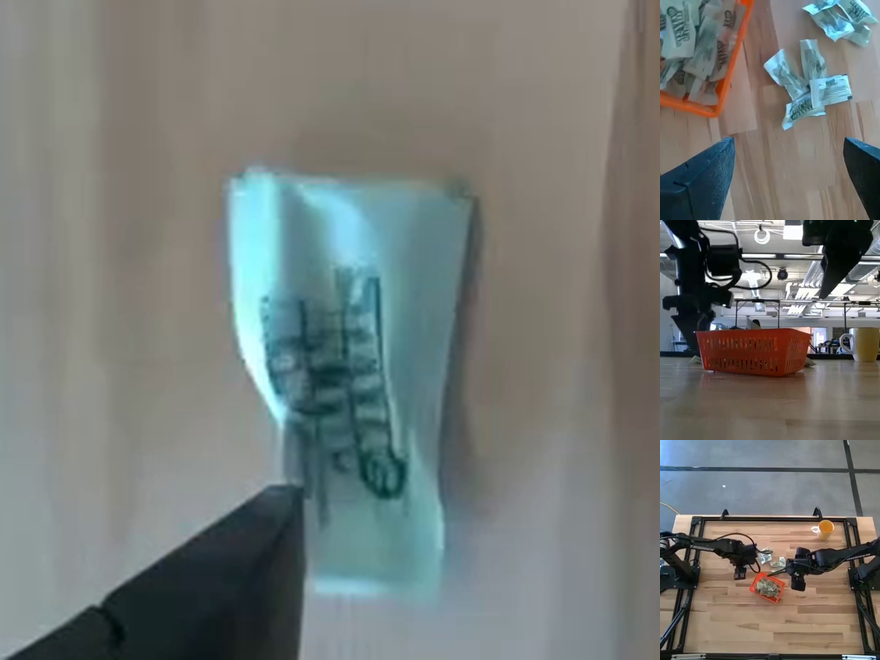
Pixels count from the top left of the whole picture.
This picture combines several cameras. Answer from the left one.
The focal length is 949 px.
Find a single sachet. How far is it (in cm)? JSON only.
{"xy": [363, 547], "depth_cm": 14.2}
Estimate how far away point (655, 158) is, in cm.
13.4
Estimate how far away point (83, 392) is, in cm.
14.5
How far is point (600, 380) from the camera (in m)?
0.141
